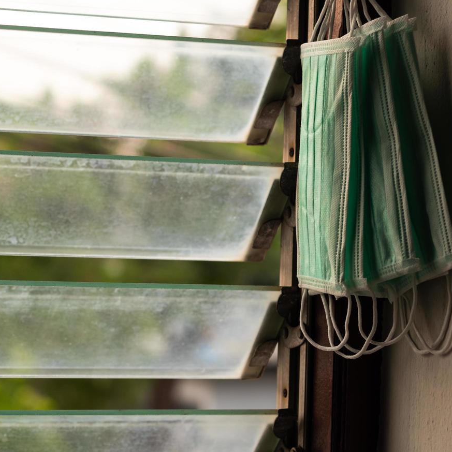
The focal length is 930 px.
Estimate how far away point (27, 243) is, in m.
0.705
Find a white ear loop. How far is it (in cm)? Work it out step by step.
Location: (392, 330)
Endpoints: (343, 356), (417, 299)
Span in the image = sqrt((417 - 343)^2 + (356 - 299)^2) = 93 px
Real span ≈ 6.5 cm
Depth = focal length * real span / span in the image = 930 * 6.5 / 93 = 65.0 cm
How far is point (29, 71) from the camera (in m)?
0.702
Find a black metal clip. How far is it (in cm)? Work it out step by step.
Location: (291, 316)
Endpoints: (288, 286), (293, 348)
Span in the image = sqrt((293 - 288)^2 + (348 - 286)^2) = 62 px
Real span ≈ 4.8 cm
Depth = focal length * real span / span in the image = 930 * 4.8 / 62 = 72.0 cm
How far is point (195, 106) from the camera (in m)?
0.723
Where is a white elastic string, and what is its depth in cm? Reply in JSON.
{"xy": [447, 323], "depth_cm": 61.6}
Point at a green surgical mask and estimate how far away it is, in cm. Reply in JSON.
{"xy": [369, 176], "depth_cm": 62.7}
